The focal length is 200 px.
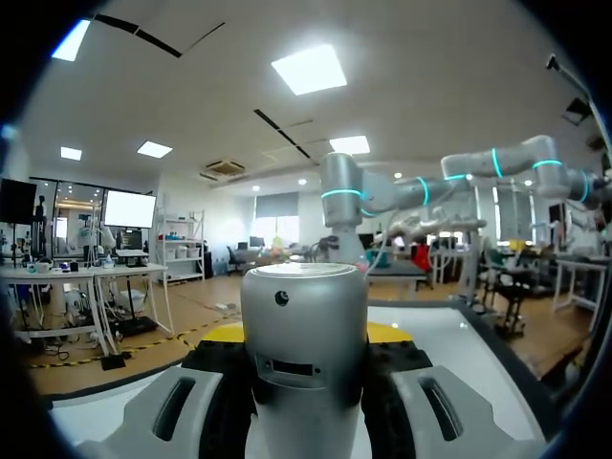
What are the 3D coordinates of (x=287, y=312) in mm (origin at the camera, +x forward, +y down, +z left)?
(65, 26, 8)

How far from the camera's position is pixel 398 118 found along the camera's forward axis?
2222 millimetres

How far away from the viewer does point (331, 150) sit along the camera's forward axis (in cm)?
341.7

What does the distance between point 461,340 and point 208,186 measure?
5761mm

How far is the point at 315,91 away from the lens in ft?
6.038

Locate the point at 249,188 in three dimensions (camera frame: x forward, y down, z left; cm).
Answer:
(519.4, -128.2, 165.5)

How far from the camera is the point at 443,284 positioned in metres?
3.723

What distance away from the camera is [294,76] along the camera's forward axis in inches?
58.80

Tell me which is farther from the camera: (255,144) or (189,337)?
(255,144)

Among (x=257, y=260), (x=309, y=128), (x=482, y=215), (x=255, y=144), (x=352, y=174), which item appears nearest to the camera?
(x=352, y=174)

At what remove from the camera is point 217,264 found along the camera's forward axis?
5.080m

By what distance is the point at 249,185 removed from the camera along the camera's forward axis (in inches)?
195.96

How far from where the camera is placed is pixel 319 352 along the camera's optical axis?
6.3cm

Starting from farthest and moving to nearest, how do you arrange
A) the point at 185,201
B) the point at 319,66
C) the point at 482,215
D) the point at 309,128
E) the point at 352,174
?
the point at 185,201, the point at 482,215, the point at 309,128, the point at 319,66, the point at 352,174

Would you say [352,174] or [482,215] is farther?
[482,215]

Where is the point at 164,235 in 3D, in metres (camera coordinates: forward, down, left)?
(3.468, -0.014, 3.058)

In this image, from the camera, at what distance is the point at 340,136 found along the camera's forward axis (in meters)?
2.876

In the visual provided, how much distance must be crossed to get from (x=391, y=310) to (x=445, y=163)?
1.794 ft

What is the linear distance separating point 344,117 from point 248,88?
130.9cm

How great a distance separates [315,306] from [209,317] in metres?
2.724

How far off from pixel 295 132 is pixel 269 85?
108.7 centimetres

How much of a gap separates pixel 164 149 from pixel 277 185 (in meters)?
2.917

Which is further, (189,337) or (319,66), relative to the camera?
(189,337)
